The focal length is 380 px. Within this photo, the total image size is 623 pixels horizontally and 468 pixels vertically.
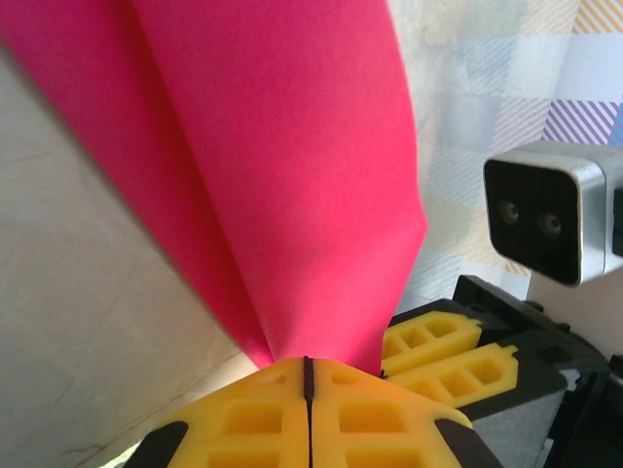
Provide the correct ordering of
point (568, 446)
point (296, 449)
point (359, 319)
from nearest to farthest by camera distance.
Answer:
point (296, 449), point (359, 319), point (568, 446)

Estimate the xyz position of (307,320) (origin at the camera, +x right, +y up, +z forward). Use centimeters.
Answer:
(0.0, -2.1, 9.3)

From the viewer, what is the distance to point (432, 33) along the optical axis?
14.3cm

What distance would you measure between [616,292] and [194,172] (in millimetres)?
134

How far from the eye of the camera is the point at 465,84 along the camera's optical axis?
19.0 centimetres

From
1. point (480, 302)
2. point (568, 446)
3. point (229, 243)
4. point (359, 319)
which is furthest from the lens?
point (480, 302)

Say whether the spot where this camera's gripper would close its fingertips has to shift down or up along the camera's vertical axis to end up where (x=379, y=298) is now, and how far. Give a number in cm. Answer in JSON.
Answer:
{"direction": "up", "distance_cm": 1.8}

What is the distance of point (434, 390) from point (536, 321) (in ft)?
0.176

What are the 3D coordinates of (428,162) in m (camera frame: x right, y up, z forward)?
(0.056, 0.034, 0.176)

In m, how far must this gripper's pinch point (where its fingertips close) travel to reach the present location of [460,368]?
0.054

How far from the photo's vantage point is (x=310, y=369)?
0.082 m

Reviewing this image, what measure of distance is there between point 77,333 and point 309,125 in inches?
2.24

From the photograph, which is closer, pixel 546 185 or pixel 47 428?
pixel 47 428

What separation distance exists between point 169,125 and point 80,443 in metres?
0.058

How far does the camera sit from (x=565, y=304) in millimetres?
140

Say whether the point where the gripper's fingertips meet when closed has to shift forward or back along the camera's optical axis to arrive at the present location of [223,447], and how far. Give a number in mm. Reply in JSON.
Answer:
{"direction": "back", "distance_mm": 35}

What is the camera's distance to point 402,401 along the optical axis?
0.070 m

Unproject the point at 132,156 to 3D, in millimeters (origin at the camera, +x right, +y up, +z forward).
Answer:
(-28, 13, 62)

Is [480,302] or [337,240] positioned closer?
[337,240]

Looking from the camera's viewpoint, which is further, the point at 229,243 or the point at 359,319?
the point at 359,319

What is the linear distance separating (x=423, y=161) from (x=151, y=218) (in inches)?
5.27

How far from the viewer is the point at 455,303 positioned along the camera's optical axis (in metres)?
0.154

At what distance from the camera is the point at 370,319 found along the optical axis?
10.5cm

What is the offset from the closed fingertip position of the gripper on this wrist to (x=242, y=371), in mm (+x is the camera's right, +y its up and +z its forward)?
(-18, -1, 9)

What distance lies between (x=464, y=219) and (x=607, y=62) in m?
0.418

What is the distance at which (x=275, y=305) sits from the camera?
87mm

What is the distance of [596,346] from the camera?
13.0 cm
